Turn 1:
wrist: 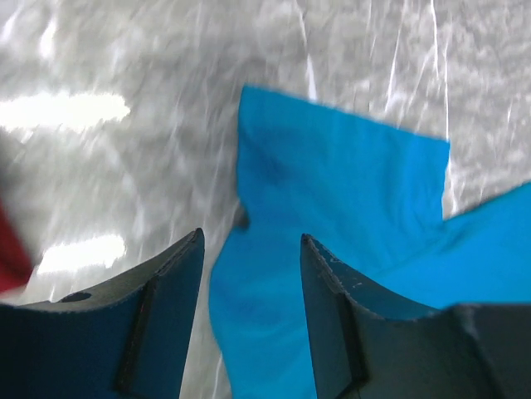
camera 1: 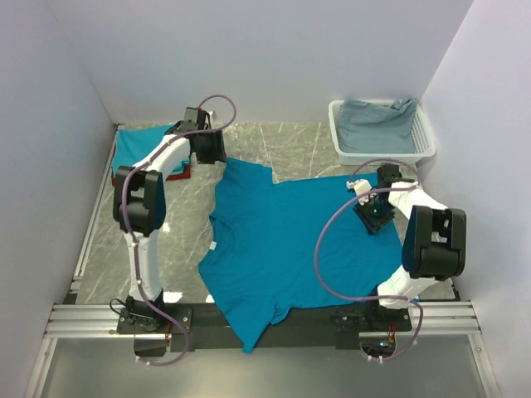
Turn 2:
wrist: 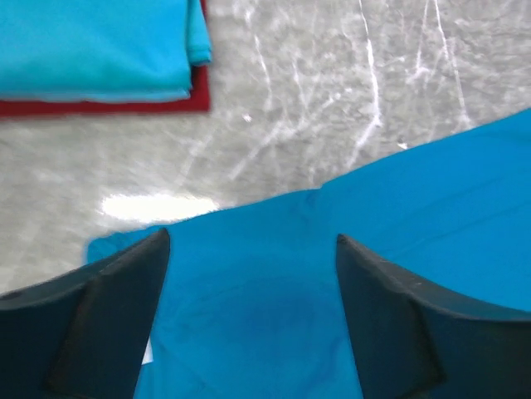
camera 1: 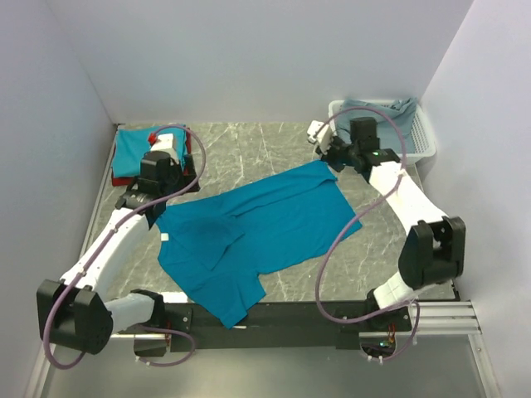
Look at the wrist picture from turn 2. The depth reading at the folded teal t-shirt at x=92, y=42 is 246 millimeters.
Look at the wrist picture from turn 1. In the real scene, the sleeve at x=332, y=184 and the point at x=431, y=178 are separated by 88 millimeters, point to point.
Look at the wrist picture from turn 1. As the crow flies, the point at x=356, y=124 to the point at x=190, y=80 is 113 millimeters.
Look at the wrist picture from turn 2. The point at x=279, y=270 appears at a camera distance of 320 millimeters.
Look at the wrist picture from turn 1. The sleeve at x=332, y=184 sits 227 millimeters from the camera.
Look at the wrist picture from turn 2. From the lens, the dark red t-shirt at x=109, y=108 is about 304 millimeters away.
